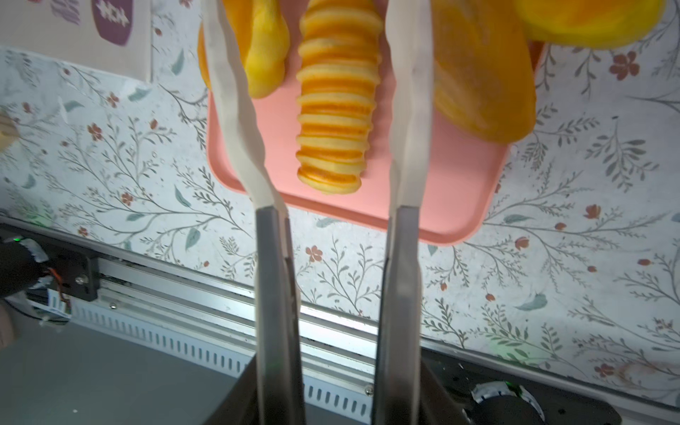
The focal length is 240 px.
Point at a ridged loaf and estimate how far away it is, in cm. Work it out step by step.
Pixel: (335, 110)
Opposite edges: (301, 94), (374, 98)
Apparent size = √((374 − 301)² + (98 − 94)²) = 73 px
Actual size ≈ 5.7 cm
Distance = focal length × actual size / apparent size = 240 × 5.7 / 73 = 18.7 cm
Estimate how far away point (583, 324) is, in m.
0.221
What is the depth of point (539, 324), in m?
0.228
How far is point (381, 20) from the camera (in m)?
0.173
